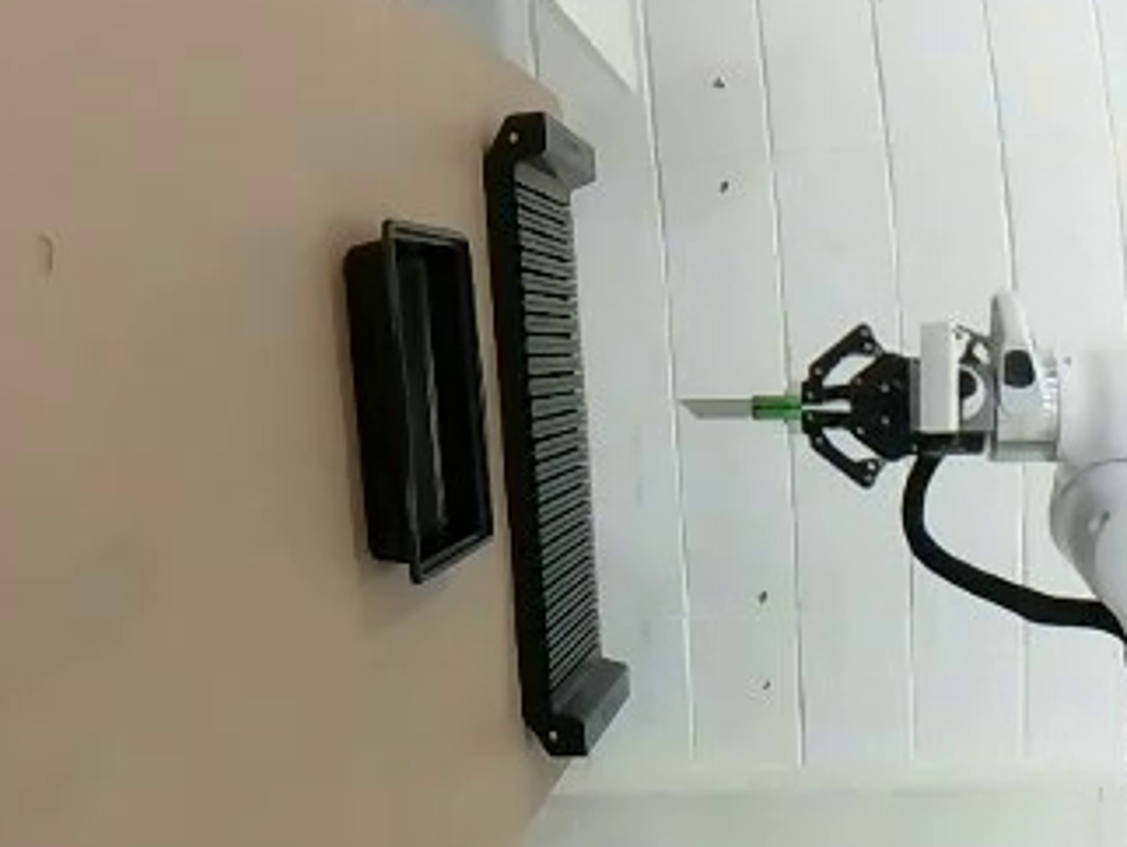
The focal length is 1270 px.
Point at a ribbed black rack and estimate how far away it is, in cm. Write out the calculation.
Position in the image: (540, 162)
Opposite edges: (534, 113), (578, 755)
Size in pixels = √((578 − 534)² + (755 − 113)²) = 644 px
Physical size ≈ 47.6 cm
Depth = focal length × physical size ÷ size in pixels = 1270 × 47.6 ÷ 644 = 93.9 cm
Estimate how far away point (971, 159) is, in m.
1.870
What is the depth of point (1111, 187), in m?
1.820
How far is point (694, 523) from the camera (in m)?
2.096
